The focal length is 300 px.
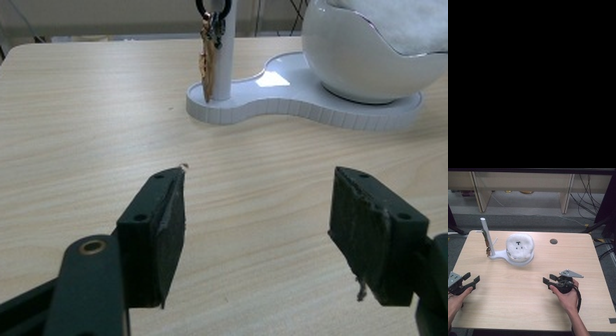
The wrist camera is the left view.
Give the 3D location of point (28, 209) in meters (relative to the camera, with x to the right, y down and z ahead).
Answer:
(-0.109, 0.023, 0.173)

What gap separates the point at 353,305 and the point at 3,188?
20.4 cm

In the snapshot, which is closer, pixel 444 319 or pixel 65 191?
pixel 444 319

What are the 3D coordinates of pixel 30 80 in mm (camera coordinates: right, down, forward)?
(-190, -86, 304)

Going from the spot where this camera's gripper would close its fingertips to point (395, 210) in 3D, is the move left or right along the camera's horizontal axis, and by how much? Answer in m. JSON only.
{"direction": "right", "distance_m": 0.028}

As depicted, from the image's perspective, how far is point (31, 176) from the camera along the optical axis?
194mm

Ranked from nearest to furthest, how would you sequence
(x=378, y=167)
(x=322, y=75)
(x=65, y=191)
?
(x=65, y=191), (x=378, y=167), (x=322, y=75)

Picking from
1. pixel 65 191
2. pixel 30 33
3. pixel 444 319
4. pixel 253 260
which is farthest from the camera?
pixel 30 33

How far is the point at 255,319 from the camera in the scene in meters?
0.132

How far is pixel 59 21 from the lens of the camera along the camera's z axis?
4.459 ft

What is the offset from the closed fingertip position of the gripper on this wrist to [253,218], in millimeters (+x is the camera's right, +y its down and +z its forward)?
(4, 22, 66)

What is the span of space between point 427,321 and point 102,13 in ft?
5.333

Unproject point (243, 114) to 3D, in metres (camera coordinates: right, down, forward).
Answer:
(0.017, -0.047, 0.265)

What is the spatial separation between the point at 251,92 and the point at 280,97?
0.027 m

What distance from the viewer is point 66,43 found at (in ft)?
1.292

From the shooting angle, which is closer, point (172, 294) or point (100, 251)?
point (100, 251)

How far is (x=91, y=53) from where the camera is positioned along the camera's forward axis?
37.3 cm

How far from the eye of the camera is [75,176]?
19.7 cm

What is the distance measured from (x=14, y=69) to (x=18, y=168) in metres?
0.181

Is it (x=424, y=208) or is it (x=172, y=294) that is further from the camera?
(x=424, y=208)

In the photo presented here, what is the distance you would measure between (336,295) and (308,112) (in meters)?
0.174

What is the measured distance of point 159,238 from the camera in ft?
0.241

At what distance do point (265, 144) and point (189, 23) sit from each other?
4.859 ft

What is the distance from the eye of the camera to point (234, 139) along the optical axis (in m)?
0.244

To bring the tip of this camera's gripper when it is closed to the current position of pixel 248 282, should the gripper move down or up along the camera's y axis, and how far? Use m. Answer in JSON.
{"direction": "down", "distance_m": 0.048}

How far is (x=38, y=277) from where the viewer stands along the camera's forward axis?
0.465 ft

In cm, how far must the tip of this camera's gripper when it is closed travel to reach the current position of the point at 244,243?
6.1
